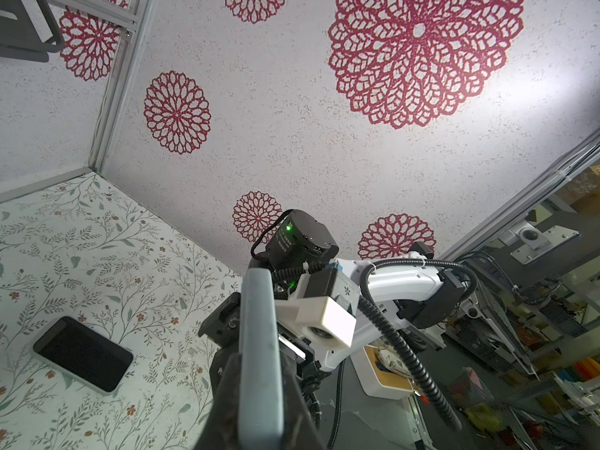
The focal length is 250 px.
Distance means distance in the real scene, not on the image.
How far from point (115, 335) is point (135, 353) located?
2.08 inches

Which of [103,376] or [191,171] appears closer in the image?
[103,376]

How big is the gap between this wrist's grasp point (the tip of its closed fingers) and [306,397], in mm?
620

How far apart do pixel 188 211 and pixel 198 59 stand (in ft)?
1.387

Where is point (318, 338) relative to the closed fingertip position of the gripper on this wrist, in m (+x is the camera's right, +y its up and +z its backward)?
(0.029, -0.030, -0.102)

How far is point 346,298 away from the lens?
191mm

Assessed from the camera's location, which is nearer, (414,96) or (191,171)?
(414,96)

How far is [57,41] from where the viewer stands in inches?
13.14

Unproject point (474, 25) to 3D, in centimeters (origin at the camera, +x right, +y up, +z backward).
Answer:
(35.5, 39.0, -59.8)

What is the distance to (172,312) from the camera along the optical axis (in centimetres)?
55.3

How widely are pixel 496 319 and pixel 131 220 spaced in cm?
99.8

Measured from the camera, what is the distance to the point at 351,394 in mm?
766

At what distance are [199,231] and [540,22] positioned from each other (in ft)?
3.105

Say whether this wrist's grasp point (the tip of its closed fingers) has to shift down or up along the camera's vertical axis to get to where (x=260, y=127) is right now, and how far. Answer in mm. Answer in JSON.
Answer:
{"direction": "up", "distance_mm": 304}

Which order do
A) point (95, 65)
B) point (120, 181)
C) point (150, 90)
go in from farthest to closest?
1. point (120, 181)
2. point (150, 90)
3. point (95, 65)

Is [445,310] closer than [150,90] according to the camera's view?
Yes

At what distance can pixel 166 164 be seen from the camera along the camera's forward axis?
2.422ft

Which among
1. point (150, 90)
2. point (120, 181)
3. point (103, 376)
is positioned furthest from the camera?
point (120, 181)

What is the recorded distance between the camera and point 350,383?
0.793 metres

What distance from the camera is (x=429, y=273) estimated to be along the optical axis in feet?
1.421

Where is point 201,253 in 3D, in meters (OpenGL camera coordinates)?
(-0.313, -0.083, -0.751)

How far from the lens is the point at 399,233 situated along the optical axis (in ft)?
2.625

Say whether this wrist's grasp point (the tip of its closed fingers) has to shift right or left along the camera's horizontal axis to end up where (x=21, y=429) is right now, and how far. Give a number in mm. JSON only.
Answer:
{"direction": "left", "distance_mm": 361}

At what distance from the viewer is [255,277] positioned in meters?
0.091

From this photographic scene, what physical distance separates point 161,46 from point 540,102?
0.906 m

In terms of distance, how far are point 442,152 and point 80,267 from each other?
892 mm

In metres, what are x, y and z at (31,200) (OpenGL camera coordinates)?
(-0.634, 0.056, -0.495)
